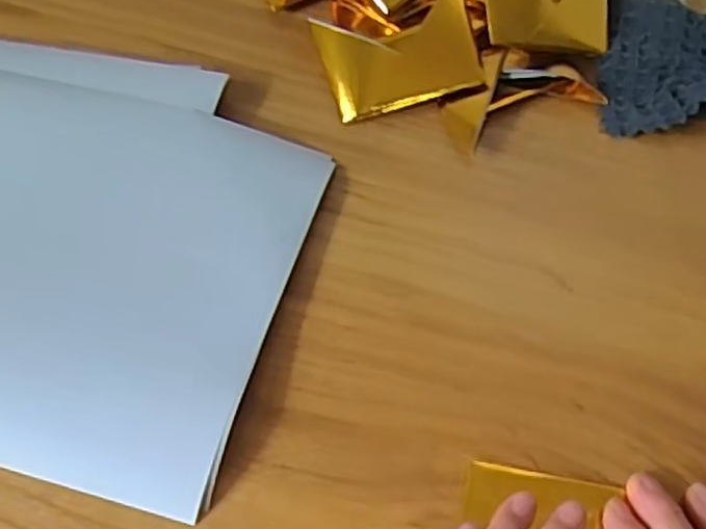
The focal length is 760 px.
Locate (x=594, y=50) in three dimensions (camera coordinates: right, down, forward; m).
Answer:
(0.160, -0.142, 0.487)

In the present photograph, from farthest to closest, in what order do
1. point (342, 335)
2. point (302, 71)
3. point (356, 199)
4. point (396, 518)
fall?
1. point (302, 71)
2. point (356, 199)
3. point (342, 335)
4. point (396, 518)

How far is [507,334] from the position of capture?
15.80 inches

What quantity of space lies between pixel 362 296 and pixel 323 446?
0.083 m

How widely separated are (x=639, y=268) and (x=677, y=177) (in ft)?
0.233

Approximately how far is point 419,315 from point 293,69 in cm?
19.6

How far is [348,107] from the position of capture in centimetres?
47.4

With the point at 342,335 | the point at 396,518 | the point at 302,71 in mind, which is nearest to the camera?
the point at 396,518

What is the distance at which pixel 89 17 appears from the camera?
533mm

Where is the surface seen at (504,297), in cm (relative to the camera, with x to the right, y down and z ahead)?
(8.4, 1.8, 41.2)

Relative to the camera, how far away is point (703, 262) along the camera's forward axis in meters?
0.414

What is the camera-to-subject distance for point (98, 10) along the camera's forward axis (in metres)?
0.535

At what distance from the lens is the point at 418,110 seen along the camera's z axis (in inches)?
18.67

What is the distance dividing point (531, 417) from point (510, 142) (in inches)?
6.85

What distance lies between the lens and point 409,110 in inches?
18.69

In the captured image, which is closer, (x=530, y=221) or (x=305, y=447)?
(x=305, y=447)

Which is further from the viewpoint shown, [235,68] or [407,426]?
[235,68]

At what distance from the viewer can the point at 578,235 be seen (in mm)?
431

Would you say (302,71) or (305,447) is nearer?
(305,447)

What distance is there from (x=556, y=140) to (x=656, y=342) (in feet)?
0.463

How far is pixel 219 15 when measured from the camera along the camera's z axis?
0.529 metres

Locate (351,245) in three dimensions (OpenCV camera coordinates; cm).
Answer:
(0.0, -1.1, 43.1)

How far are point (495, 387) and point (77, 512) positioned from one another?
20.8 cm
